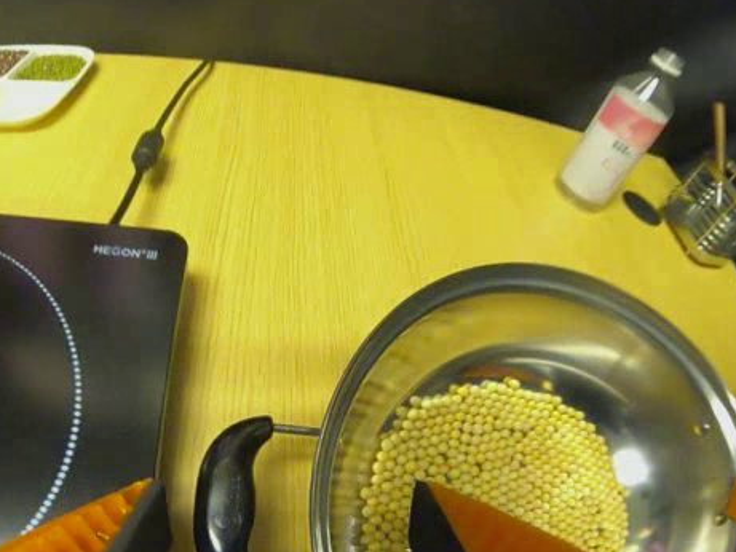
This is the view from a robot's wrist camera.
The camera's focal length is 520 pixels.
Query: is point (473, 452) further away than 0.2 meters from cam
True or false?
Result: True.
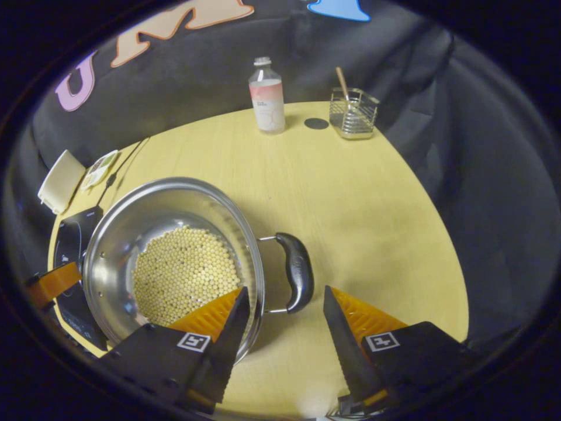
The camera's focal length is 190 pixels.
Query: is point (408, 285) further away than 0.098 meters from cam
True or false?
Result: True.
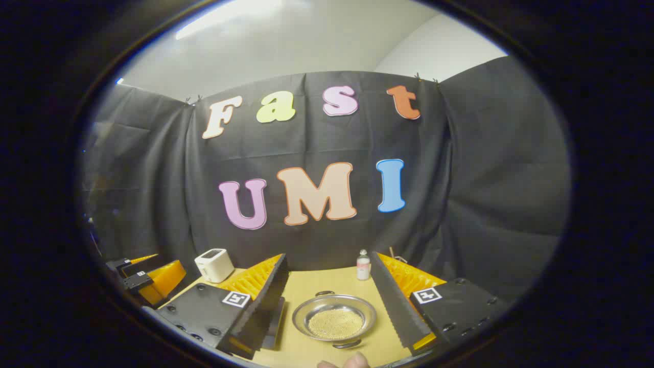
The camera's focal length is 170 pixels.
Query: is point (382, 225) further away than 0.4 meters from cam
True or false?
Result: True.
